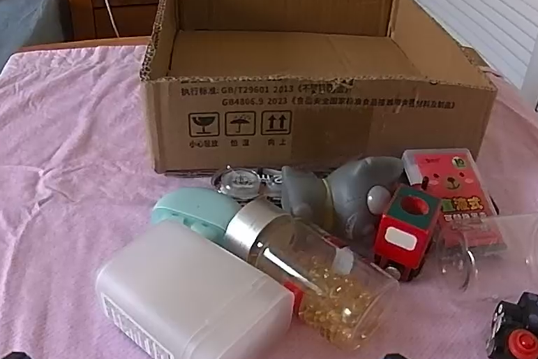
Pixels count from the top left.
i need to know: does the pink cloth at [47, 183] go farther from the camera or closer to the camera when it's moved to the white plastic container at [199, 309]? Answer: closer
Picture-wise, does getting the pink cloth at [47, 183] to the white plastic container at [199, 309] require moving it down or up? Answer: down
Would the pink cloth at [47, 183] need to be nudged right or left to be horizontally centred in the image? Answer: right
Is the white plastic container at [199, 309] narrow enough for the robot's fingers, which open to 20 cm? Yes or no? Answer: Yes.
